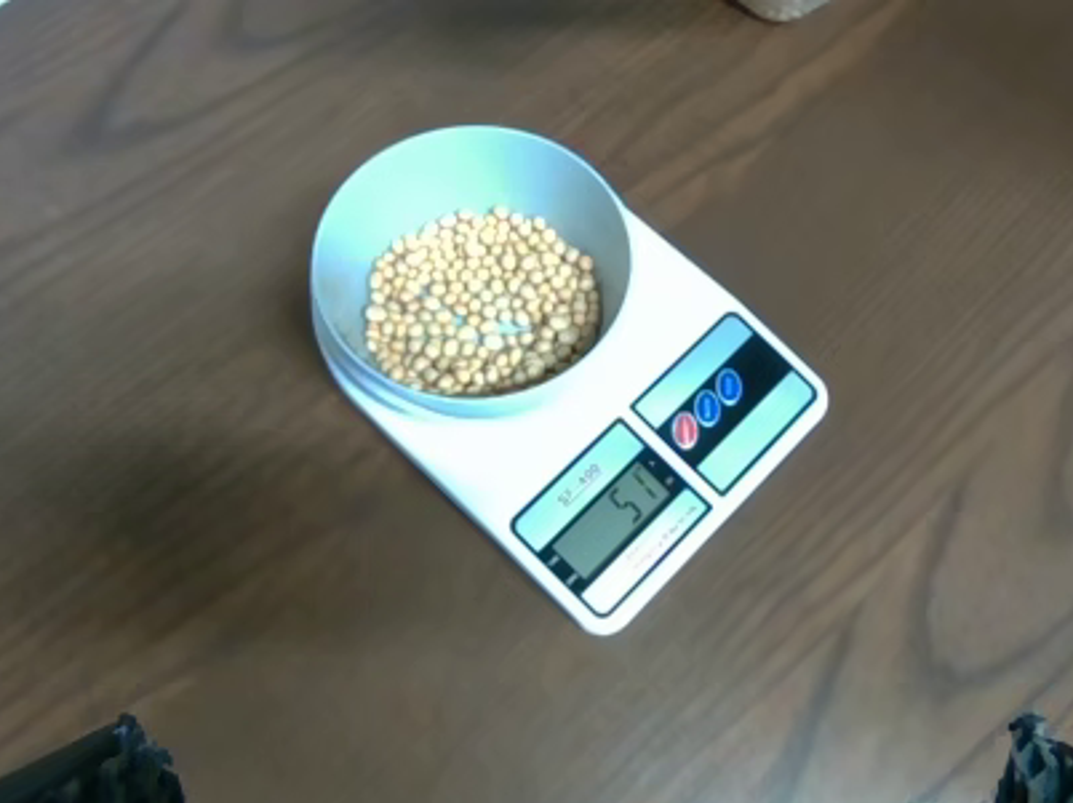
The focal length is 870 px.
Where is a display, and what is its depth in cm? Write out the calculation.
Location: (633, 494)
Edge pixels: (569, 563), (656, 476)
Size in the image = √((656 − 569)² + (563 − 476)²) = 123 px
Real size ≈ 5.2 cm
Distance = focal length × real size ÷ size in the image = 870 × 5.2 ÷ 123 = 36.8 cm
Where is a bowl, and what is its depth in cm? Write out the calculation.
Location: (463, 169)
Edge pixels: (318, 226), (617, 309)
Size in the image = √((617 − 318)² + (309 − 226)²) = 310 px
Real size ≈ 11.8 cm
Distance = focal length × real size ÷ size in the image = 870 × 11.8 ÷ 310 = 33.1 cm
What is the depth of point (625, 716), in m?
0.351
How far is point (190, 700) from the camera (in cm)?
34.6
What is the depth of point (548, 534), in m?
0.355
